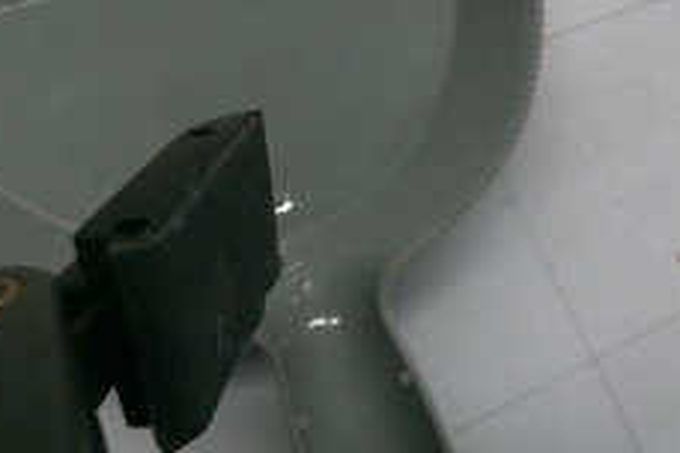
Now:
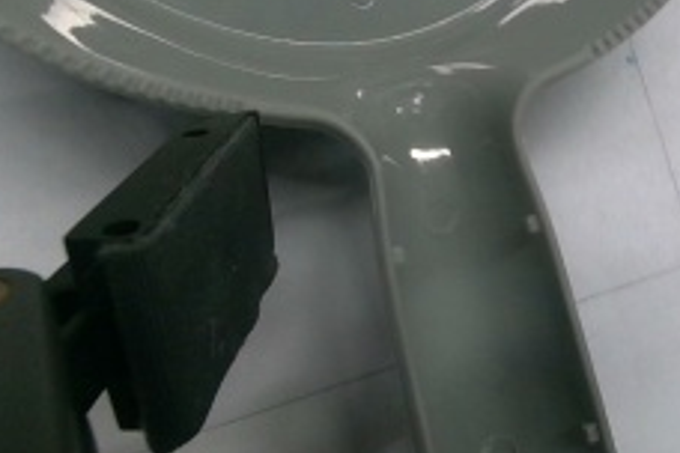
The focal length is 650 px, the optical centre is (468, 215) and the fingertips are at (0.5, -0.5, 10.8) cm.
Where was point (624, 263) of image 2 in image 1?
[526, 374]
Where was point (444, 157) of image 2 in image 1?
[341, 329]
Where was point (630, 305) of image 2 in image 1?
[535, 409]
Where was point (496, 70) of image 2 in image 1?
[373, 247]
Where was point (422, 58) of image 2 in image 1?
[324, 243]
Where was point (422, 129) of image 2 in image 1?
[314, 309]
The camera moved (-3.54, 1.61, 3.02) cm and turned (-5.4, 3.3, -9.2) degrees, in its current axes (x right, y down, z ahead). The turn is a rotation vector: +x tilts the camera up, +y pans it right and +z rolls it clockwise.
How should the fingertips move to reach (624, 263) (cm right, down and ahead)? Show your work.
Same point in image 1: (526, 374)
Lens distortion: small
Without the rotation = (526, 374) rotated by (5.4, -3.3, 9.2) degrees = (467, 314)
Parallax in x = 467 − 624 = -157 px
Pixels from centre = 467 − 468 = -1 px
Depth = (focal length × move right − pixels from centre × move ahead) ÷ parallax = (650 × (-3.54) − (-1) × 3.02) ÷ (-157) = (-2301 − (-3.02)) ÷ (-157) = -2297.98 ÷ (-157) = 14.6 cm
Right of the camera = (x − centre x) × depth ÷ focal length = (624 − 468) × 14.6 ÷ 650 = 3.5 cm
Down from the camera = (y − centre y) × depth ÷ focal length = (263 − 215) × 14.6 ÷ 650 = 1.1 cm
From the fingertips = (right, down, depth) − fingertips = (3.5, 1.1, 14.6) − (0.5, -0.5, 10.8) = (3.0, 1.6, 3.8) cm
Between the fingers? no
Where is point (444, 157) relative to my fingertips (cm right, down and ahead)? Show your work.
Same point in image 1: (341, 329)
Lens distortion: small
Without the rotation = (341, 329) rotated by (5.4, -3.3, 9.2) degrees = (291, 243)
Parallax in x = 291 − 444 = -153 px
Pixels from centre = 291 − 468 = -177 px
Depth = (focal length × move right − pixels from centre × move ahead) ÷ parallax = (650 × (-3.54) − (-177) × 3.02) ÷ (-153) = (-2301 − (-534.54)) ÷ (-153) = -1766.46 ÷ (-153) = 11.5 cm
Right of the camera = (x − centre x) × depth ÷ focal length = (444 − 468) × 11.5 ÷ 650 = -0.4 cm
Down from the camera = (y − centre y) × depth ÷ focal length = (157 − 215) × 11.5 ÷ 650 = -1.0 cm
From the fingertips = (right, down, depth) − fingertips = (-0.4, -1.0, 11.5) − (0.5, -0.5, 10.8) = (-0.9, -0.5, 0.7) cm
Between the fingers? maybe
